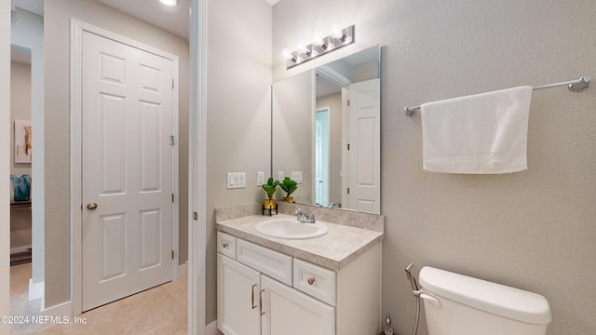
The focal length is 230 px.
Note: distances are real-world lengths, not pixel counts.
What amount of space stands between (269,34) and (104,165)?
182cm

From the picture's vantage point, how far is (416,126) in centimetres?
127

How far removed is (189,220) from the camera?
161cm

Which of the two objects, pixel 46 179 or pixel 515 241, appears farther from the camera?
pixel 46 179

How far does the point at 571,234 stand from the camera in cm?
92

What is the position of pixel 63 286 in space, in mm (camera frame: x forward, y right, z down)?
(1807, -1846, 936)

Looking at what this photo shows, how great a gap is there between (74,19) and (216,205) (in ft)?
6.14

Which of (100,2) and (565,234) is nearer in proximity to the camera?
(565,234)

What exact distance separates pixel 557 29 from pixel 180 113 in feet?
9.00

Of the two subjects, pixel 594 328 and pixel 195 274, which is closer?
pixel 594 328

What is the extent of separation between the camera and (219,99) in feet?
5.36

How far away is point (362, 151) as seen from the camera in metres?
1.47

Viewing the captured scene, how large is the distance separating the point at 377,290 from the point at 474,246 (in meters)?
0.58

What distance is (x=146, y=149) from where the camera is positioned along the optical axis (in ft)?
7.27

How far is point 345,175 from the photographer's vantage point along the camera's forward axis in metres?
1.58

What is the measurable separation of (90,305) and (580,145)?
3.26 m

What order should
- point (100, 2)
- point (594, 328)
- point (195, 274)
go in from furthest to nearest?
point (100, 2) → point (195, 274) → point (594, 328)

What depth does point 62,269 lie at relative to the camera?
70.9 inches

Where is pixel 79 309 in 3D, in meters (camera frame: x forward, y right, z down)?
(1.85, -1.76, 1.15)

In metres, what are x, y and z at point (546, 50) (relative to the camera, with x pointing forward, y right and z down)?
(0.96, 1.04, -0.49)

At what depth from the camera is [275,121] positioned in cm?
198

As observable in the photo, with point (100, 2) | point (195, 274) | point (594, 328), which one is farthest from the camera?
point (100, 2)

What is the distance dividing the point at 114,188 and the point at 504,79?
282 cm
